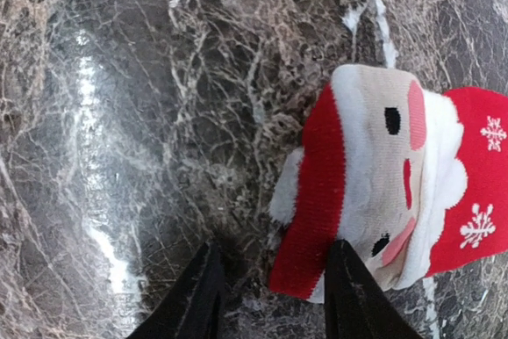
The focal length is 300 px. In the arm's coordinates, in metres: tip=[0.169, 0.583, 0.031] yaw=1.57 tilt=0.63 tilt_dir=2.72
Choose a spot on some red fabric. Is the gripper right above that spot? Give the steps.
Red fabric: at (299, 266)
Spot straight below the gripper: (262, 240)
Gap right in the picture: about 0.010 m
Gap up in the picture: about -0.007 m
Picture right, in the arm's axes = (cos(yaw), sin(yaw)) = (cos(1.57), sin(1.57)) = (0.001, 1.000)
Picture up, in the arm's axes = (-sin(yaw), cos(yaw)) = (-1.000, 0.001)
Move = gap right * picture right + gap up * picture up = 0.010 * (0.001, 1.000) + (-0.007) * (-1.000, 0.001) = (0.007, 0.010) m
Goal = tip + move = (0.169, 0.583) + (0.007, 0.010) = (0.176, 0.593) m
Distance to move = sqrt(0.007^2 + 0.010^2) = 0.012 m
Lined up (within 0.02 m)? 0.012 < 0.02, so yes
